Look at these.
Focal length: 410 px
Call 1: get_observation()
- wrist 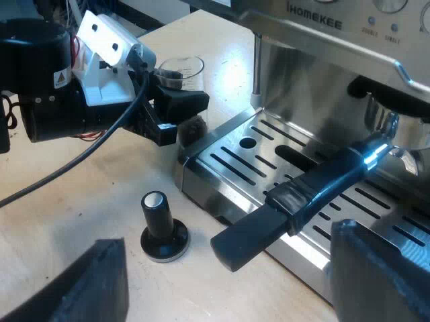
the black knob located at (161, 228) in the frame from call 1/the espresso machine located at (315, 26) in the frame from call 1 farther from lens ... The black knob
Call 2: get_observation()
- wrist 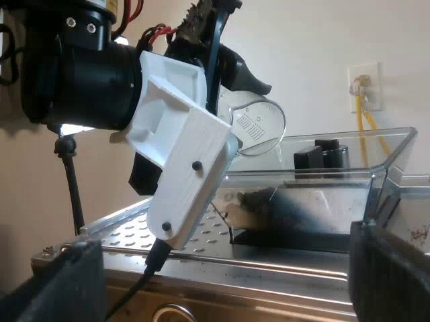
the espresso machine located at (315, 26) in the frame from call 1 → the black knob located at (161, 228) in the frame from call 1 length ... 24.2 centimeters
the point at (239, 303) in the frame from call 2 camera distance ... 24.0 centimeters
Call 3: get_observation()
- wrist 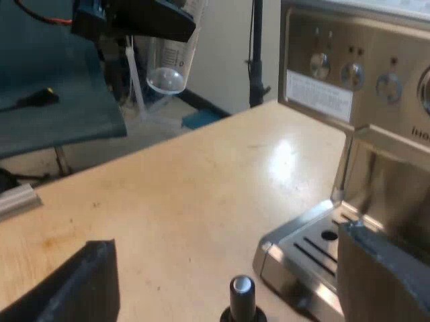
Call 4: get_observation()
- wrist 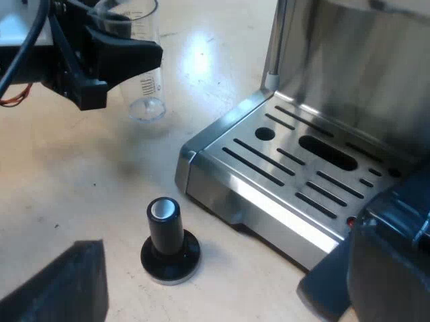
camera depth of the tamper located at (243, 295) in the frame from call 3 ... 39.0 centimeters
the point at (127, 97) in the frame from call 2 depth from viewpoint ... 25.6 centimeters
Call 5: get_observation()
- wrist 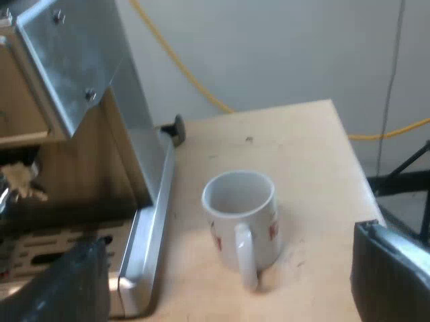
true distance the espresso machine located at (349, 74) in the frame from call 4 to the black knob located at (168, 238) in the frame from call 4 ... 20.5 centimeters
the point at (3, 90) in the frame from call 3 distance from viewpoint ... 140.7 centimeters
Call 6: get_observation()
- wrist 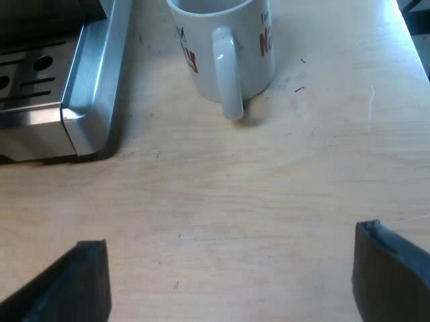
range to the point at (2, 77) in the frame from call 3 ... 138.6 centimeters
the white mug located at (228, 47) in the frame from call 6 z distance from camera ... 30.3 centimeters
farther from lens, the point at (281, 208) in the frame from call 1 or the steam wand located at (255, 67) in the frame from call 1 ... The steam wand located at (255, 67) in the frame from call 1
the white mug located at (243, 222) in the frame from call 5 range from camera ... 42.7 centimeters
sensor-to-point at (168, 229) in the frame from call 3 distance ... 57.2 centimeters
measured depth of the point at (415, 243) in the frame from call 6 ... 27.6 centimeters
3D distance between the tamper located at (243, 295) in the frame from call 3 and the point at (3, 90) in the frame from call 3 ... 132.6 centimeters
